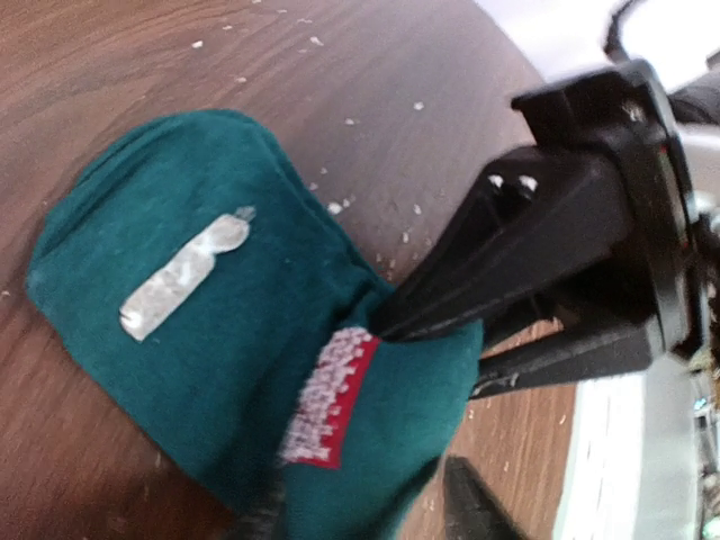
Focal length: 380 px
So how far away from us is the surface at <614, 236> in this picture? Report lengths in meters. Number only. 0.079
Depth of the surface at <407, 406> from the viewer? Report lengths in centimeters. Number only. 8.5
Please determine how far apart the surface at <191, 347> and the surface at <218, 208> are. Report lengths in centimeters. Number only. 4.0
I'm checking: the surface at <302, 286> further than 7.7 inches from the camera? No
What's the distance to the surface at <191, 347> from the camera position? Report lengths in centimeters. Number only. 8.8
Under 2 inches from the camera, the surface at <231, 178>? No
